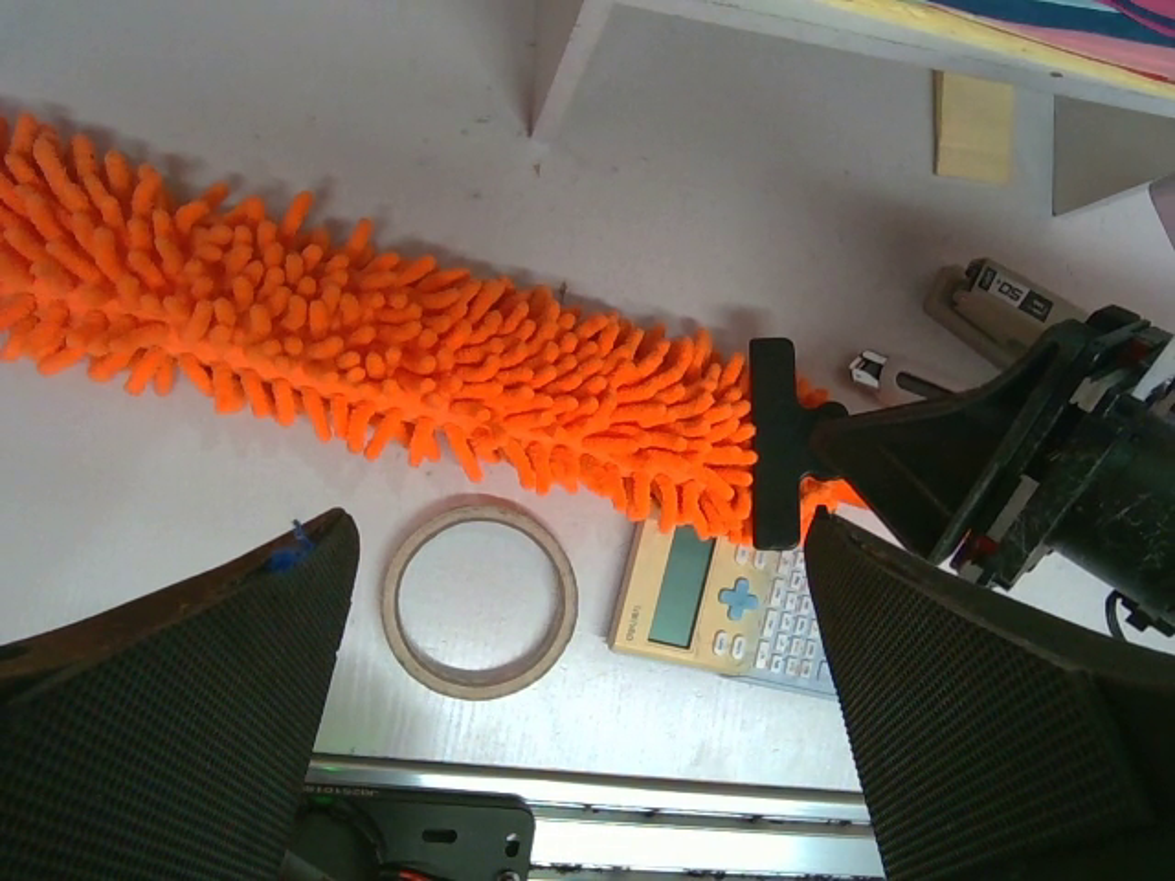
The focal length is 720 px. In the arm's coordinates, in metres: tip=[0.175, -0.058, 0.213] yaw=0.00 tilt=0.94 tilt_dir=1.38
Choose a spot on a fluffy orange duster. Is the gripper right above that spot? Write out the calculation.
Fluffy orange duster: pixel (353, 338)
Going straight down, the gripper lands at: (478, 494)
Offset right in the image ≈ -0.056 m
Offset up in the image ≈ 0.067 m
Image right, in the arm's axes = (cos(yaw), sin(yaw)) = (cos(0.00), sin(0.00)) = (1.000, 0.000)
Image up, in the arm's axes = (-sin(yaw), cos(yaw)) = (0.000, 1.000)
Move = offset right * image right + offset up * image up = -0.056 * (1.000, 0.000) + 0.067 * (0.000, 1.000) = (-0.056, 0.067) m
Target = tip + move = (0.175, -0.058) + (-0.056, 0.067) = (0.119, 0.009) m
Distance to move = sqrt((-0.056)^2 + 0.067^2) = 0.087 m
Lined up (within 0.02 m)? 0.087 >= 0.02, so no
